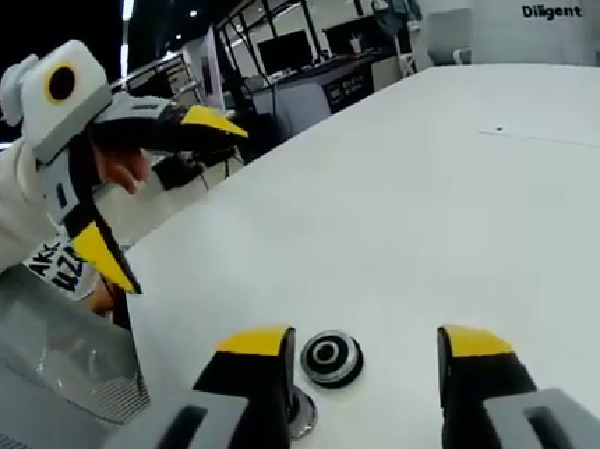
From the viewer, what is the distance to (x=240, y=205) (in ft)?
1.656

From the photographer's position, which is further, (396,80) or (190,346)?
(396,80)

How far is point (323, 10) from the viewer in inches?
131.25

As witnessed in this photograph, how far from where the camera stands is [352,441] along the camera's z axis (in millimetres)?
149

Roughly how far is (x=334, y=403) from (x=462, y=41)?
242.0 cm

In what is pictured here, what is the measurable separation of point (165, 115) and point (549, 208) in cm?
34.5

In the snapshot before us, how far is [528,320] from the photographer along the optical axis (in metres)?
0.154

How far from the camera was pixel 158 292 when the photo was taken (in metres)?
0.383

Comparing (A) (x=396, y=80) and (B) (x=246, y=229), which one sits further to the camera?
(A) (x=396, y=80)

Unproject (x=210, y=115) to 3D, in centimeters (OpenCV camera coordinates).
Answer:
(-6.1, -6.9, 17.8)

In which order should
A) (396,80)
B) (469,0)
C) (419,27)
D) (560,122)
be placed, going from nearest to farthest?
(560,122)
(469,0)
(419,27)
(396,80)

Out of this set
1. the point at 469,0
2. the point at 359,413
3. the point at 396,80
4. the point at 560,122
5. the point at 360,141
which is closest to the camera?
the point at 359,413

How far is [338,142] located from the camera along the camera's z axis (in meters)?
0.576

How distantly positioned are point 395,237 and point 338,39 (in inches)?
128.27

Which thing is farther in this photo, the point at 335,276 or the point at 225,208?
the point at 225,208

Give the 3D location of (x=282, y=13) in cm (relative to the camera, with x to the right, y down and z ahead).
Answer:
(-43.7, -330.8, 383.5)

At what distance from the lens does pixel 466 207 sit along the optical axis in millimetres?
275

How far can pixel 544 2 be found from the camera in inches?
44.89

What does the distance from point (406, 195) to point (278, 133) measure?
8.006ft

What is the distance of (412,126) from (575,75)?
0.527 m

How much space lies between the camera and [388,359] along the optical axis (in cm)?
18.8

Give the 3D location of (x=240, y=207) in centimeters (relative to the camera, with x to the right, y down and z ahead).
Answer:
(-10.2, -2.8, 50.1)

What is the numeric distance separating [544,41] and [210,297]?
4.772 ft
